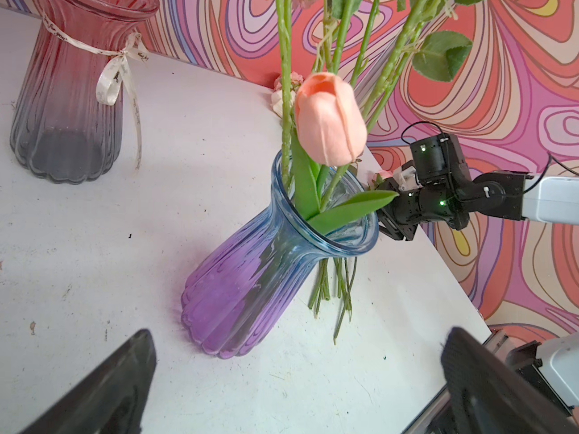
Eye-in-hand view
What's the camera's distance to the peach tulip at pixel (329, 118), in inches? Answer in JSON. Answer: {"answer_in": 5.1}
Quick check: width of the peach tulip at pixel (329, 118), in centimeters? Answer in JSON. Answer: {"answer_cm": 3.0}
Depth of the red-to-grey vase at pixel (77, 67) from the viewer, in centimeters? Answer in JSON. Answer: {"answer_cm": 26.9}
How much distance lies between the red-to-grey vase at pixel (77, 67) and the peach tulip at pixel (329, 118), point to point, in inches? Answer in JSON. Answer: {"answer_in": 10.4}
